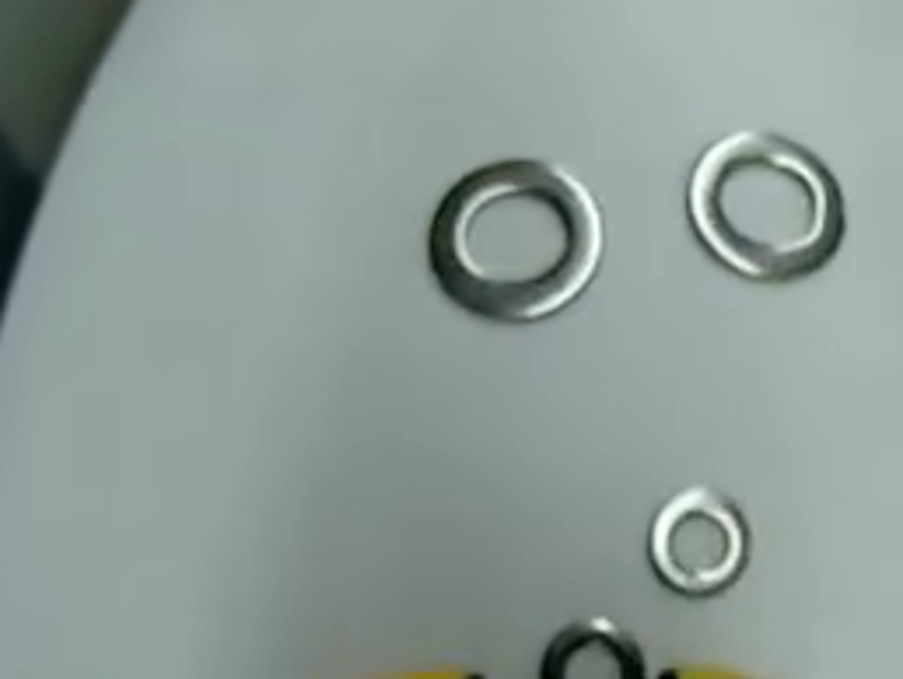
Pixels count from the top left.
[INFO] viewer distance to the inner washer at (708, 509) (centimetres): 13.5
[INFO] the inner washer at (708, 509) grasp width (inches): 0.8
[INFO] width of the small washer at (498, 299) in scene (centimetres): 3.6
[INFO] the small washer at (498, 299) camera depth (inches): 5.8
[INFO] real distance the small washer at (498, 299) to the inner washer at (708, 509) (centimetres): 5.8
